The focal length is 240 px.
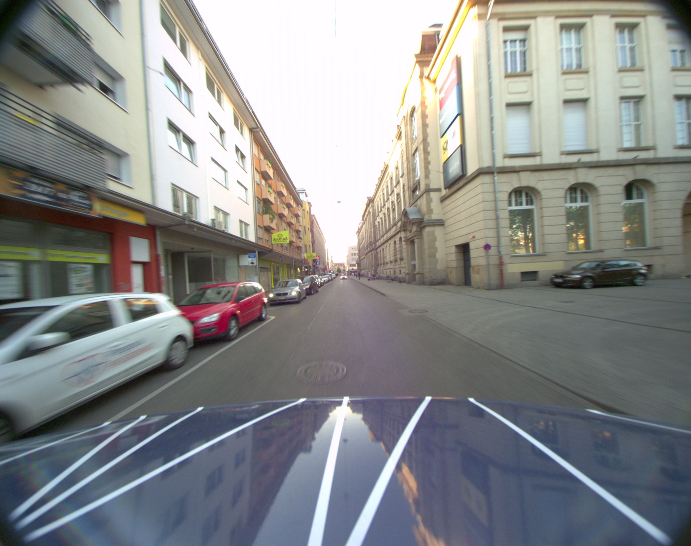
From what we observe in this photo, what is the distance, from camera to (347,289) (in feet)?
82.4

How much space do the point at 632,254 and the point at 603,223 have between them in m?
2.60

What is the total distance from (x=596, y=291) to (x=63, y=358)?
1806 cm

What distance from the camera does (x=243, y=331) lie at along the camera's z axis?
7.79 metres

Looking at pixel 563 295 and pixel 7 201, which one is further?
pixel 563 295

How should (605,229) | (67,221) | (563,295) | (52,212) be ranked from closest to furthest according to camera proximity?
(52,212) → (67,221) → (563,295) → (605,229)

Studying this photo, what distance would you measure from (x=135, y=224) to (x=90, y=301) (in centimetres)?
326

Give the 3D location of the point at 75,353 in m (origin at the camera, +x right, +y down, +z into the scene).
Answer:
(-3.15, 0.93, 2.84)

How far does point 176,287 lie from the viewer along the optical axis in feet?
47.1

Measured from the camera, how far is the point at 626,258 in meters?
14.5

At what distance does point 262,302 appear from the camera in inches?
346

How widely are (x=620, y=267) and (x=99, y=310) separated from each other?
20250 millimetres

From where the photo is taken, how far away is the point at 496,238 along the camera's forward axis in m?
14.3

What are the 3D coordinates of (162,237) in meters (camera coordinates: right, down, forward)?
(-8.02, -1.56, 10.74)

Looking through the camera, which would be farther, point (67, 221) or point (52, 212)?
point (67, 221)

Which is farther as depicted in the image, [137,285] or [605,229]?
[605,229]

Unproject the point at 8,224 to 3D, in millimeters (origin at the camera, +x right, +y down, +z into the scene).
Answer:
(-7954, -1138, 5812)

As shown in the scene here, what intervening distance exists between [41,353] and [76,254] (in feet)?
22.5

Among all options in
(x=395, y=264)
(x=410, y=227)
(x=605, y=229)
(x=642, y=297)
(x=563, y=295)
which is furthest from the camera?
(x=395, y=264)

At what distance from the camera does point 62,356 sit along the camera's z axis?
2735mm

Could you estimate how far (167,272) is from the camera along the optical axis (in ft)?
42.6

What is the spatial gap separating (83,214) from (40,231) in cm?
137

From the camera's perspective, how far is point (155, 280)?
995cm
